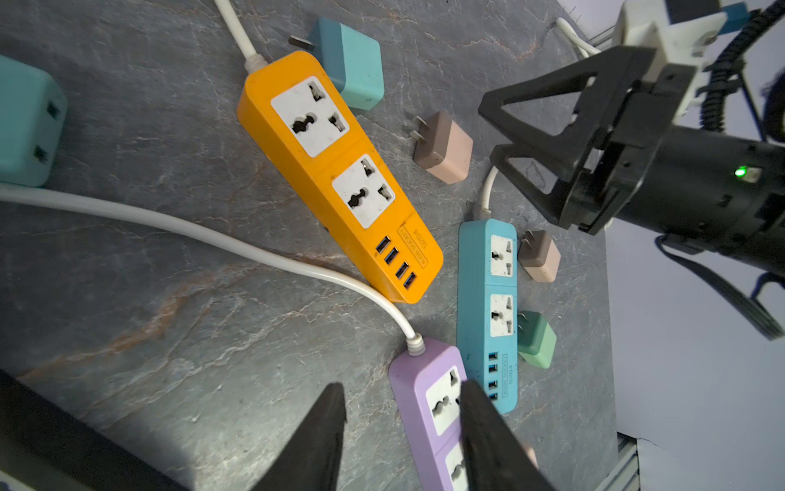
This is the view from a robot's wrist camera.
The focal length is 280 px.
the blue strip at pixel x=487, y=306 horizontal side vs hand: right
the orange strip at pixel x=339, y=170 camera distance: 6.5 in
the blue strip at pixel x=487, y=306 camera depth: 9.3 in
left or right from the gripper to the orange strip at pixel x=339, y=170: left
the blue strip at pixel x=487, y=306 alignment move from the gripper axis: right: 3.1 in and down: 2.5 in
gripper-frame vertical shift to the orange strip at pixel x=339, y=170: up: 1.9 in
